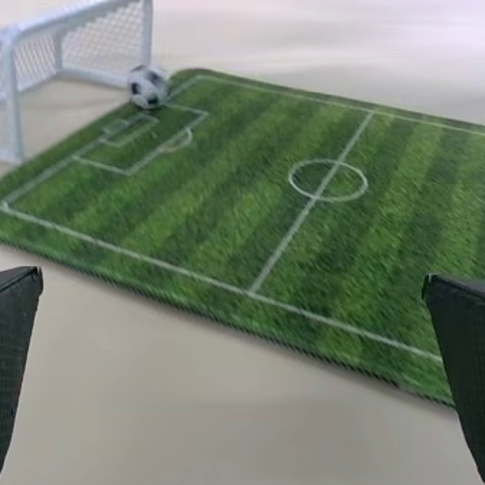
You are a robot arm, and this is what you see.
[INFO] width of the soccer ball: 0.023m
